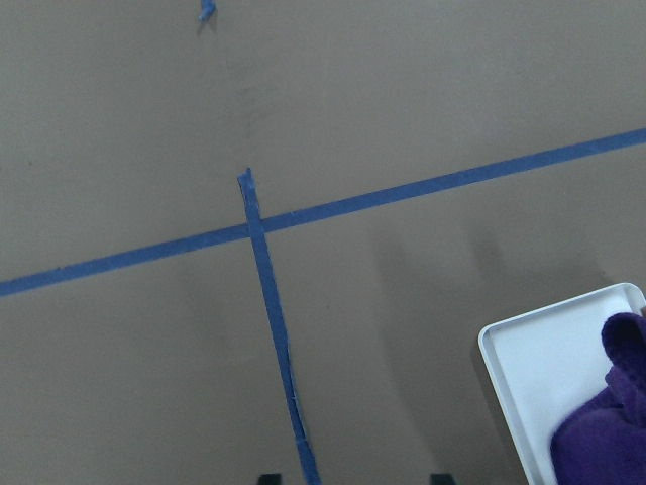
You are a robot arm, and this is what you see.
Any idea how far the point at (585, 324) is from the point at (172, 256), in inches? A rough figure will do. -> 12
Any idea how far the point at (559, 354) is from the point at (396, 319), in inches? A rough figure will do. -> 4
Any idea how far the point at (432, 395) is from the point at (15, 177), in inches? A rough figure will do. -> 14
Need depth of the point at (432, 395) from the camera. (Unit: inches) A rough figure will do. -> 12
